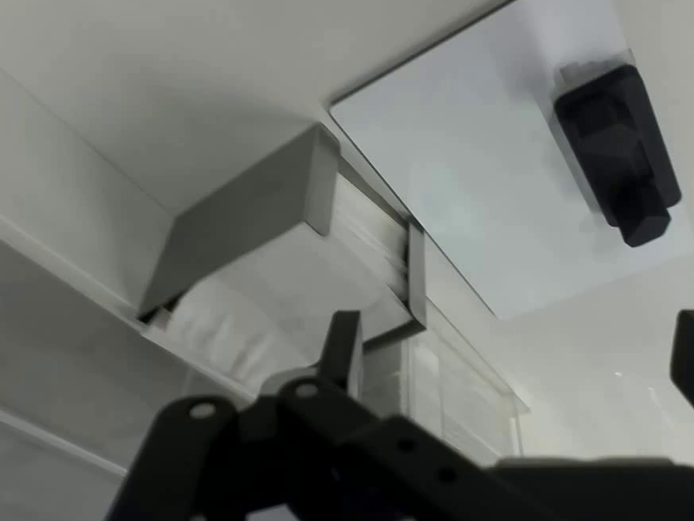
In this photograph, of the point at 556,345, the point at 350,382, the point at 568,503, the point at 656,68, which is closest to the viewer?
the point at 568,503

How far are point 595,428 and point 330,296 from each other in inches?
19.90

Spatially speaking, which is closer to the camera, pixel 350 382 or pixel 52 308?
pixel 350 382

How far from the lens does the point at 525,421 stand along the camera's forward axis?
735mm

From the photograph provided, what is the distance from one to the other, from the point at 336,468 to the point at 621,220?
0.415 metres

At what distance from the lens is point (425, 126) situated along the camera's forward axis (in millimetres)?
431

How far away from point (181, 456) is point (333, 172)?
340mm

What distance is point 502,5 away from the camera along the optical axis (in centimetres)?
36.5

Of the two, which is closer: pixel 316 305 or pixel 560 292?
pixel 316 305

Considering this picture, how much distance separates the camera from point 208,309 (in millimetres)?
442

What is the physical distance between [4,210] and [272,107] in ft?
0.605

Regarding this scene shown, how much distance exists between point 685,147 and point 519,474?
42.9 centimetres

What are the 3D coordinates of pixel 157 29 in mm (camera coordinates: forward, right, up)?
(399, -124, 153)

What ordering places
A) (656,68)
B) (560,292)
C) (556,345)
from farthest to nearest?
(556,345), (560,292), (656,68)

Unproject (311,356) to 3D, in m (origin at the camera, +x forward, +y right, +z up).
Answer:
(0.485, -0.028, -0.079)

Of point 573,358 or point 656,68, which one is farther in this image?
point 573,358

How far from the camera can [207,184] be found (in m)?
0.490

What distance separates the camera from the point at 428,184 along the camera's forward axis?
0.470 m

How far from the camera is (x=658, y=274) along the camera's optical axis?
0.531m

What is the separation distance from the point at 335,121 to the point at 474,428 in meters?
0.353

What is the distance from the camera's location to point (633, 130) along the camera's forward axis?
381mm

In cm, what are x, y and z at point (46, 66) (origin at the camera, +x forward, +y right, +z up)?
(42.6, -20.5, 13.4)

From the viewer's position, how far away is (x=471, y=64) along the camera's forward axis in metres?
0.393
